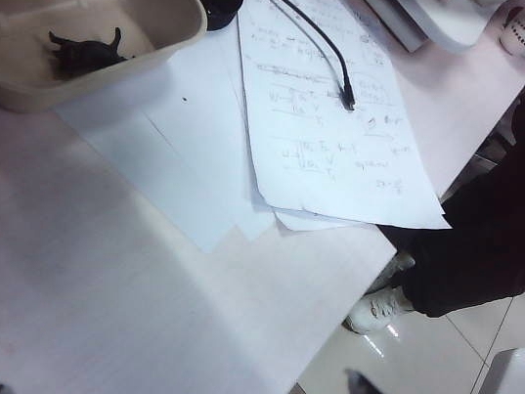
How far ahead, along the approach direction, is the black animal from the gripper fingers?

Projected onto the approach axis, the distance from the fingertips to the black animal comes to 10.7 inches.

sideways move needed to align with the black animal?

The sideways correction needed to align the end effector with the black animal is 3.7 inches left.

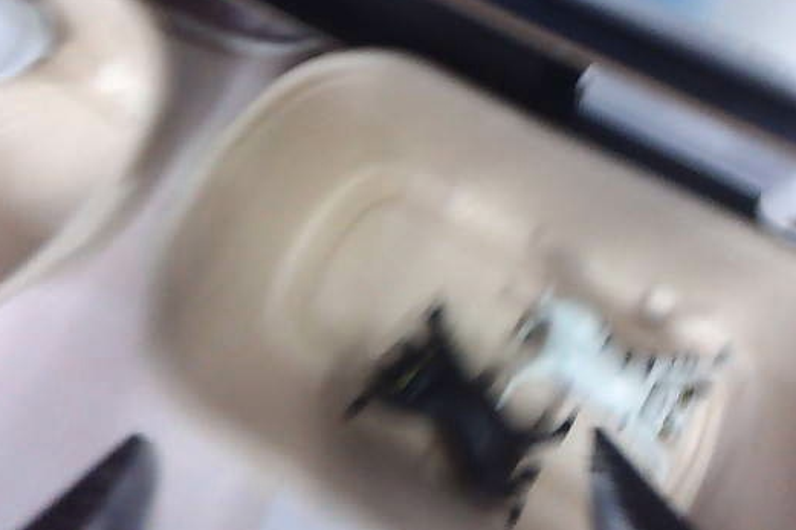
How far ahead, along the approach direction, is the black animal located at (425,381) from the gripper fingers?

Projected onto the approach axis, the distance from the fingertips to the black animal located at (425,381) comes to 3.2 inches.

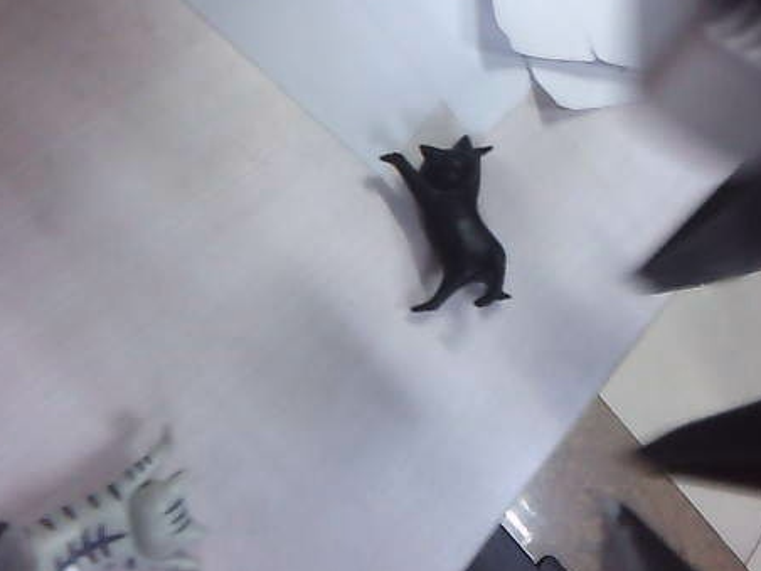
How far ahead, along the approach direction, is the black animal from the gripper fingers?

Projected onto the approach axis, the distance from the fingertips to the black animal comes to 6.4 inches.

